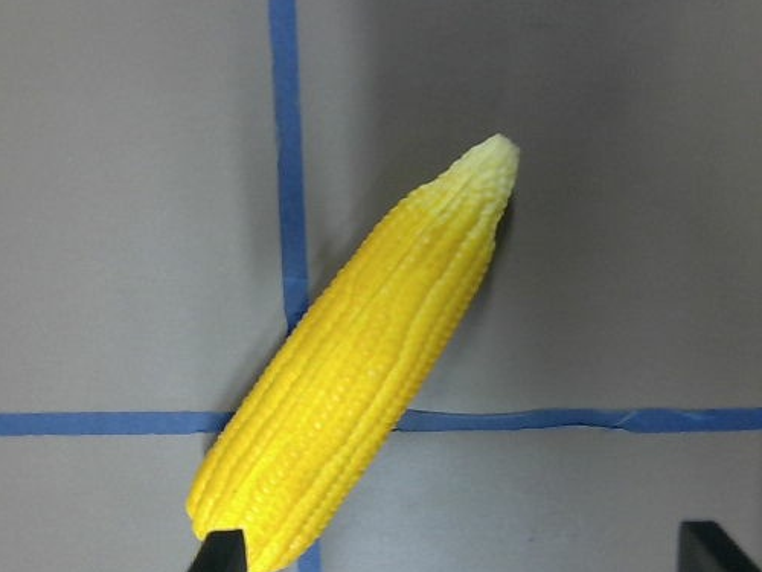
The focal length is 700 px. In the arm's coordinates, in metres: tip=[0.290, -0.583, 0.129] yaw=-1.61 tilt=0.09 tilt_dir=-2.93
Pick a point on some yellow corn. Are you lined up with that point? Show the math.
Yellow corn: at (360, 363)
Going straight down, the gripper lands at: (429, 391)
Offset right in the image ~ -0.025 m
Offset up in the image ~ 0.015 m
Image right, in the arm's axes = (cos(yaw), sin(yaw)) = (cos(-1.61), sin(-1.61)) = (-0.039, -0.999)
Image up, in the arm's axes = (-sin(yaw), cos(yaw)) = (0.999, -0.039)
Move = offset right * image right + offset up * image up = -0.025 * (-0.039, -0.999) + 0.015 * (0.999, -0.039) = (0.016, 0.024) m
Target = tip + move = (0.290, -0.583) + (0.016, 0.024) = (0.306, -0.559) m
Distance to move = sqrt(0.016**2 + 0.024**2) = 0.029 m
Lined up (within 0.02 m)? 0.029 >= 0.02, so no
